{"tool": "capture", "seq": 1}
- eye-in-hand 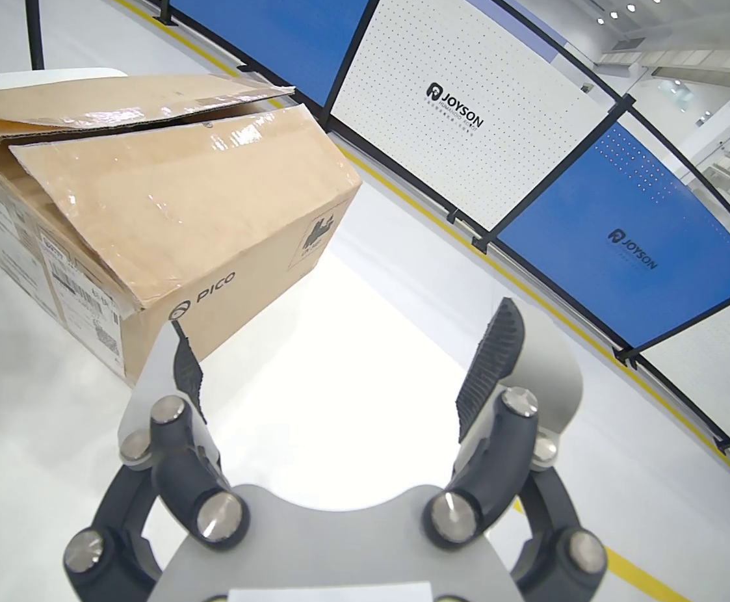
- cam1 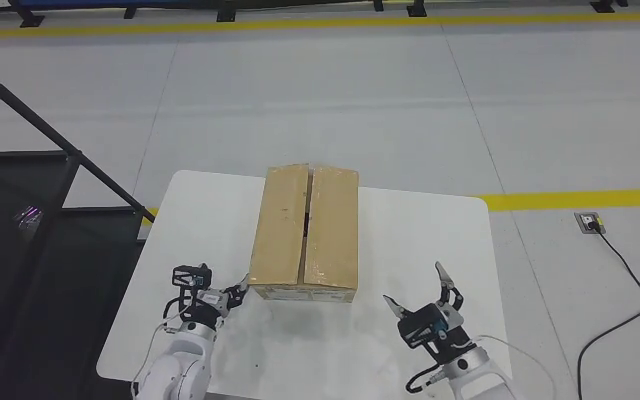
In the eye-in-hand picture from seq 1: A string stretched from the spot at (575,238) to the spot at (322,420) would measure 2.39 m.
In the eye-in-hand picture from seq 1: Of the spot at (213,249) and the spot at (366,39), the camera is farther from the spot at (366,39).
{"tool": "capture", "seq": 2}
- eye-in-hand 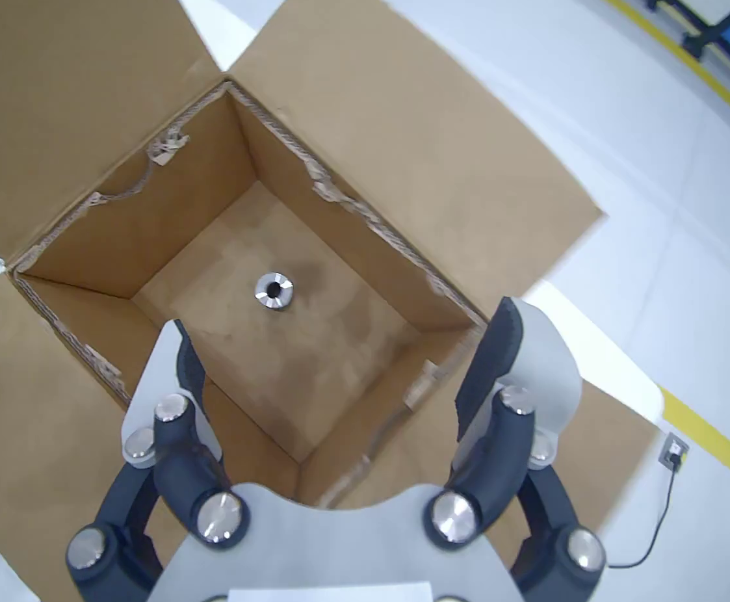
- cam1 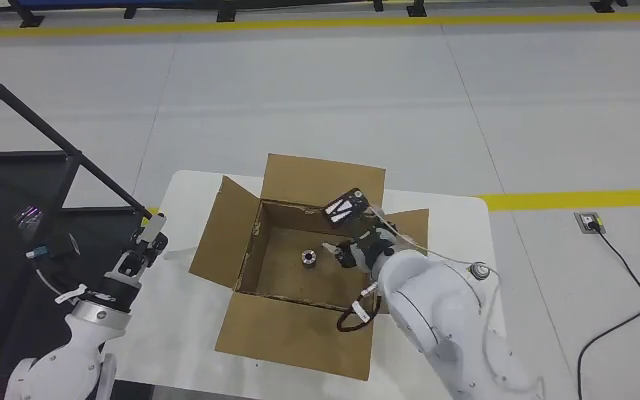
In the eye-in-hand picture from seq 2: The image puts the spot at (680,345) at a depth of 1.16 m.
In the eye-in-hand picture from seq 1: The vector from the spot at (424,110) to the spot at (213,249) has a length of 2.23 m.
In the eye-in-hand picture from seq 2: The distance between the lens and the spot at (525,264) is 0.25 m.
